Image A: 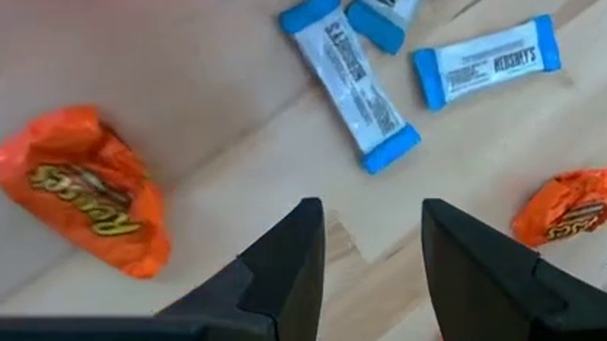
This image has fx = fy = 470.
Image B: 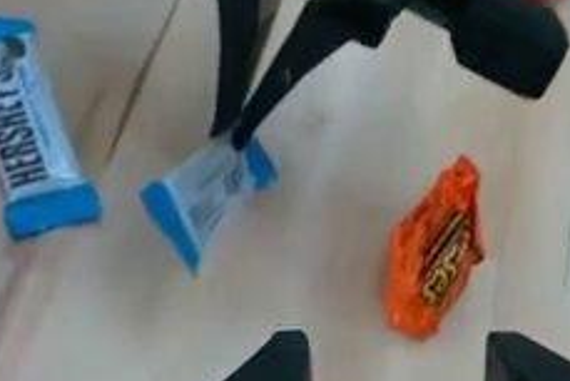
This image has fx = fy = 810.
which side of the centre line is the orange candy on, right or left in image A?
Left.
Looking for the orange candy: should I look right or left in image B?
Right.
